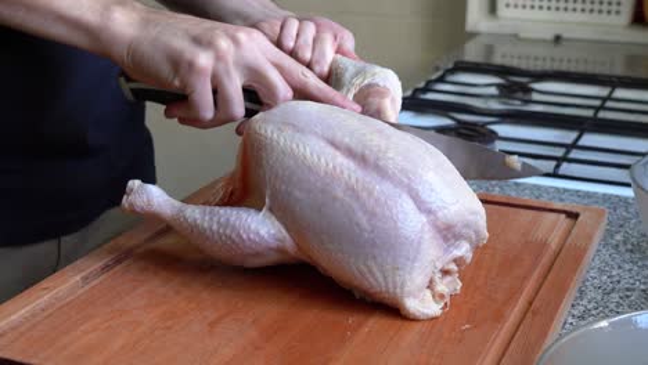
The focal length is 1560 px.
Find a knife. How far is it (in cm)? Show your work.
Position in the image: (452, 148)
Endpoints: (119, 82), (539, 173)
Apparent size = √((539 − 119)² + (173 − 82)²) = 430 px
Physical size ≈ 32.6 cm
Depth = focal length × physical size / apparent size = 1560 × 32.6 / 430 = 118.3 cm
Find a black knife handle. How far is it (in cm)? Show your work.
Position in the image: (175, 96)
Endpoints: (119, 85), (262, 104)
Apparent size = √((262 − 119)² + (104 − 85)²) = 144 px
Physical size ≈ 10.8 cm
Depth = focal length × physical size / apparent size = 1560 × 10.8 / 144 = 117.0 cm
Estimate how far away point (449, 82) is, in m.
1.595
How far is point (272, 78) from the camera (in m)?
1.115
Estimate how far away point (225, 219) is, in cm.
110.9
